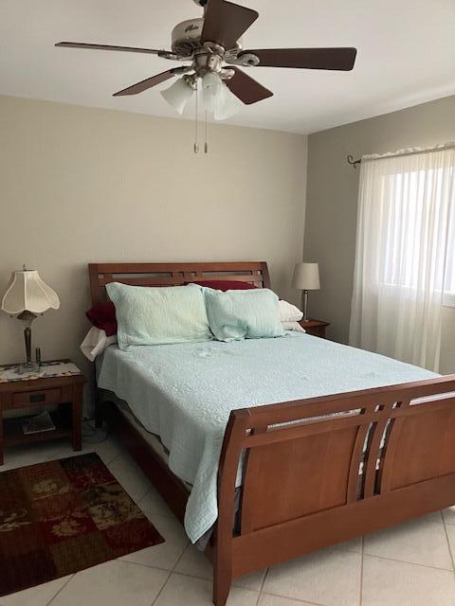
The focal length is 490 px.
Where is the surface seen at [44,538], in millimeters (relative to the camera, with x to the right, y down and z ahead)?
(-862, 1107, 2311)

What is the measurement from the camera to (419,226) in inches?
136

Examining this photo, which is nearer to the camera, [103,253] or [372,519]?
[372,519]

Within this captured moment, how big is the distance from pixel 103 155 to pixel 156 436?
2.24 metres

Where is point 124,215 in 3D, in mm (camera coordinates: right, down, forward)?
(-803, -685, 3838)

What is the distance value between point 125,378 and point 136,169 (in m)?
1.74

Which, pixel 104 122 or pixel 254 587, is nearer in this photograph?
pixel 254 587

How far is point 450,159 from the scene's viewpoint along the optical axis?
3.20 metres

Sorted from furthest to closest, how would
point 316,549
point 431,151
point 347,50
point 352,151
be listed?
point 352,151
point 431,151
point 316,549
point 347,50

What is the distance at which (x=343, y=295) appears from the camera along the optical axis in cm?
427

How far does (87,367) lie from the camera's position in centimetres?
384

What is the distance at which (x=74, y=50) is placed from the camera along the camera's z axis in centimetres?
255

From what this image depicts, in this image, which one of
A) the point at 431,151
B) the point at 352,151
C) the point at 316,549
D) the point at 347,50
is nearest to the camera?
the point at 347,50

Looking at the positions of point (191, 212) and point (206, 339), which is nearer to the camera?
point (206, 339)

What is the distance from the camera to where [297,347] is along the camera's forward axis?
3.33m

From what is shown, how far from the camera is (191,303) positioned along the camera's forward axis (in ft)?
11.4

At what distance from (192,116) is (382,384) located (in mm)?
2587

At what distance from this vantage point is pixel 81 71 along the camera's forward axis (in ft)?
9.51

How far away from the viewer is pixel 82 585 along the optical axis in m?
2.01

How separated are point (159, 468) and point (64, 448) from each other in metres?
1.08

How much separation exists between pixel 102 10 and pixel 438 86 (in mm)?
2116

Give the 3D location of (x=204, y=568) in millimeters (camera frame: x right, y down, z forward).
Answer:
(-101, 1152, 2129)

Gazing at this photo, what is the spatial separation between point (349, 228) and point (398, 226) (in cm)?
61
